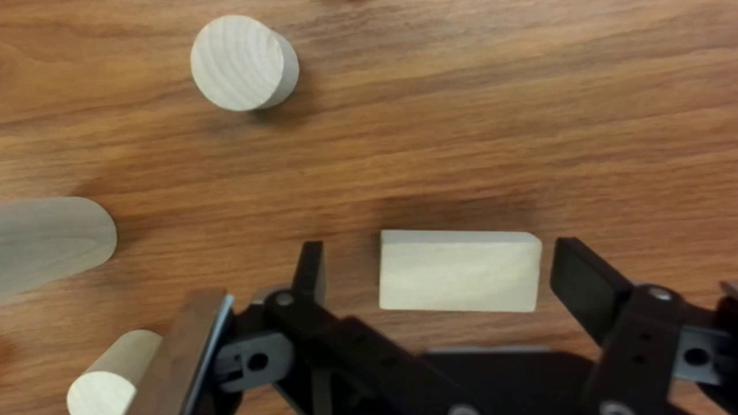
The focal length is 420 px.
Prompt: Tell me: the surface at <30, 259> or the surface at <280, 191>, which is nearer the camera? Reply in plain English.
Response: Between the surface at <30, 259> and the surface at <280, 191>, the one that comes first in depth is the surface at <30, 259>.

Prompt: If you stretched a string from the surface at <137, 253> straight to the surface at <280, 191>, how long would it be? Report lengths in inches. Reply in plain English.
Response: The surface at <137, 253> and the surface at <280, 191> sit about 2.7 inches from each other.

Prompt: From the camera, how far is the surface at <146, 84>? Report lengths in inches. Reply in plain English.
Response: In this image, the depth of the surface at <146, 84> is roughly 6.5 inches.

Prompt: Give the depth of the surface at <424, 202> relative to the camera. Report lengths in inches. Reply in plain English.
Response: Relative to the camera, the surface at <424, 202> sits at a depth of 6.8 inches.

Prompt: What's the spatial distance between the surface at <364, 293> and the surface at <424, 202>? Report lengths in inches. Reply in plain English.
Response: As the crow flies, the surface at <364, 293> to the surface at <424, 202> is 1.9 inches.

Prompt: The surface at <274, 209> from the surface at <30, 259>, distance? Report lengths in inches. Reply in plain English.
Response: The segment joining the surface at <274, 209> and the surface at <30, 259> has a length of 3.2 inches.

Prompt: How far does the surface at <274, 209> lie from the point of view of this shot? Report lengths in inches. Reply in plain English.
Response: Along the camera's viewing axis, the surface at <274, 209> is 6.9 inches out.

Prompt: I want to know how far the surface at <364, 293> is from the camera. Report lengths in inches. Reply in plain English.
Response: The range from the camera to the surface at <364, 293> is 7.3 inches.

